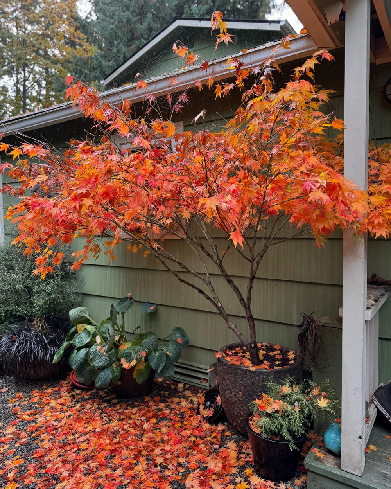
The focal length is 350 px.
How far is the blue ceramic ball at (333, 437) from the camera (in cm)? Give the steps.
Endpoints: (335, 422), (335, 455)
True size ≈ 20.7 cm
Size in the image = 455 - 422 = 33 px
Distance = focal length * true size / size in the image = 350 * 20.7 / 33 = 219.5 cm
